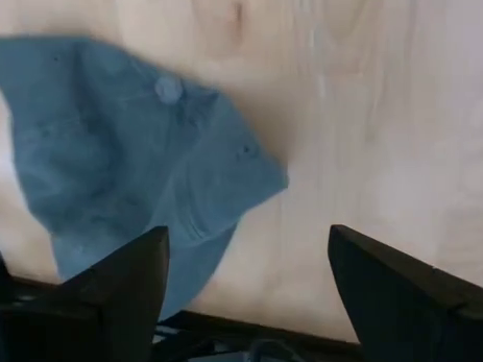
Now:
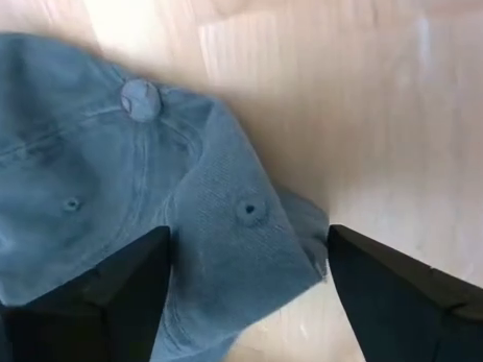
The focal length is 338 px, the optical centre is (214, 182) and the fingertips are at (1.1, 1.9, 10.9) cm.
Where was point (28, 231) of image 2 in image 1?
[74, 179]
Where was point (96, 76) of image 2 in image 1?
[137, 72]
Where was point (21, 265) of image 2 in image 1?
[61, 205]
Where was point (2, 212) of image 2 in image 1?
[57, 164]
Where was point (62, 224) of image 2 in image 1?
[95, 178]
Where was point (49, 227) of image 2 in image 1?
[87, 179]
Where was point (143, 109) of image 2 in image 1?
[171, 95]
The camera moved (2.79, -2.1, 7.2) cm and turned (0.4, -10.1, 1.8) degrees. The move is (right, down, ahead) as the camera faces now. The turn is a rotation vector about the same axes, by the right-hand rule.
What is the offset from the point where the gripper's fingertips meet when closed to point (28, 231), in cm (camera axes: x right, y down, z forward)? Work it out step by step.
Same point in image 1: (74, 179)
Lens distortion: small
Corrected for the turn = (74, 179) rotated by (-0.4, 10.1, -1.8) degrees = (140, 185)
Shift in x = 140 − 28 = 112 px
Pixels from centre = 140 − 214 = -74 px
Depth = (focal length × move right − pixels from centre × move ahead) ÷ shift = (338 × 2.79 − (-74) × 7.2) ÷ 112 = (943.02 − (-532.8)) ÷ 112 = 1475.82 ÷ 112 = 13.2 cm
Right of the camera = (x − centre x) × depth ÷ focal length = (28 − 214) × 13.2 ÷ 338 = -7.3 cm
Down from the camera = (y − centre y) × depth ÷ focal length = (231 − 182) × 13.2 ÷ 338 = 1.9 cm
Offset = (right, down, depth) − fingertips = (-7.3, 1.9, 13.2) − (1.1, 1.9, 10.9) = (-8.4, 0.0, 2.3) cm
If I closed now, would that point be between the fingertips? no
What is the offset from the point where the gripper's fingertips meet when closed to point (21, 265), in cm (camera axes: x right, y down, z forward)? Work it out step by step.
Same point in image 1: (61, 205)
Lens distortion: small
Corrected for the turn = (61, 205) rotated by (-0.4, 10.1, -1.8) degrees = (129, 210)
Shift in x = 129 − 21 = 108 px
Pixels from centre = 129 − 214 = -85 px
Depth = (focal length × move right − pixels from centre × move ahead) ÷ shift = (338 × 2.79 − (-85) × 7.2) ÷ 108 = (943.02 − (-612)) ÷ 108 = 1555.02 ÷ 108 = 14.4 cm
Right of the camera = (x − centre x) × depth ÷ focal length = (21 − 214) × 14.4 ÷ 338 = -8.2 cm
Down from the camera = (y − centre y) × depth ÷ focal length = (265 − 182) × 14.4 ÷ 338 = 3.5 cm
Offset = (right, down, depth) − fingertips = (-8.2, 3.5, 14.4) − (1.1, 1.9, 10.9) = (-9.3, 1.6, 3.5) cm
If I closed now, would that point be between the fingertips? no
